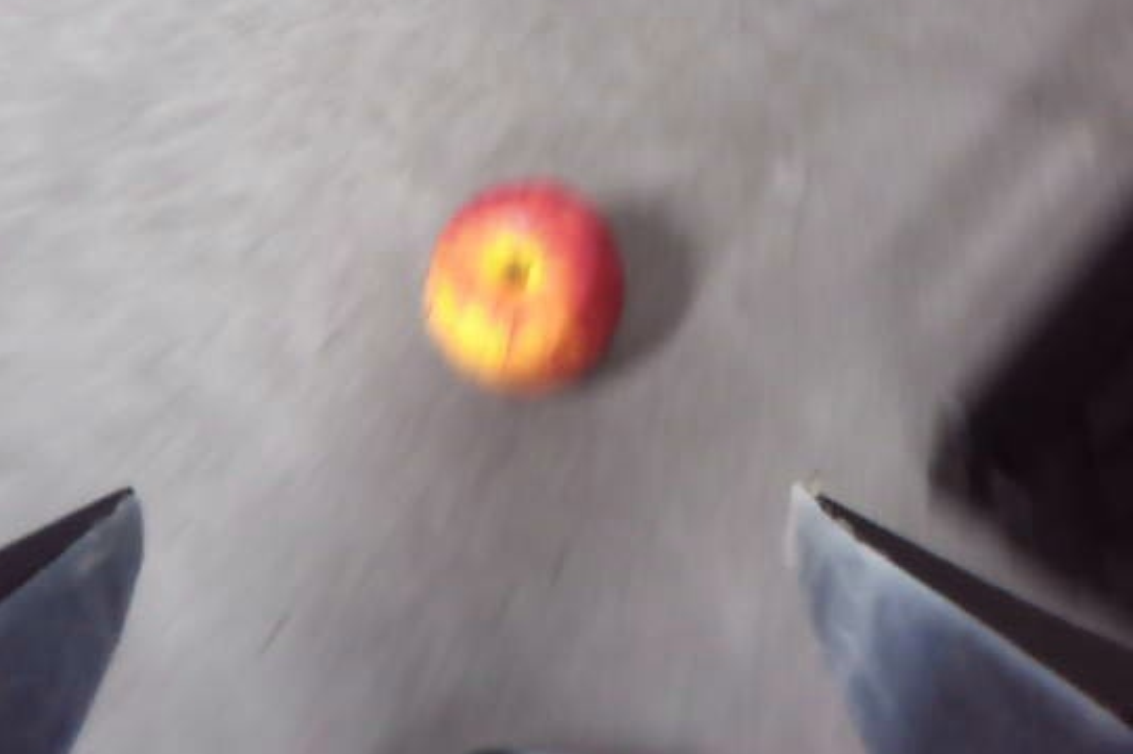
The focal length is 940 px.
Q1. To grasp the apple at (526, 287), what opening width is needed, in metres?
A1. 0.07 metres

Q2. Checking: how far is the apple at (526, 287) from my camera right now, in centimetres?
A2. 32 centimetres

